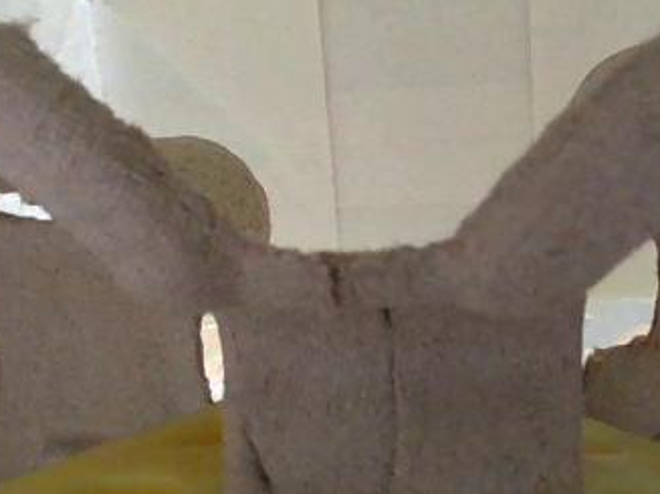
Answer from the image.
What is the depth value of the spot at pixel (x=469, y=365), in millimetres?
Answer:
It's 69 millimetres away.
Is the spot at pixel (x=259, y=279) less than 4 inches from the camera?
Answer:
yes
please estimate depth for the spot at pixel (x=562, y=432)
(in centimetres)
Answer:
That's 6.5 centimetres.
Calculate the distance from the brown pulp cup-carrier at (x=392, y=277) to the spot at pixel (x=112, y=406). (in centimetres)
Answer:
Looks like 6.5 centimetres.
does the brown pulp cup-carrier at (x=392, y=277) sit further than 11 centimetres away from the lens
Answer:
no
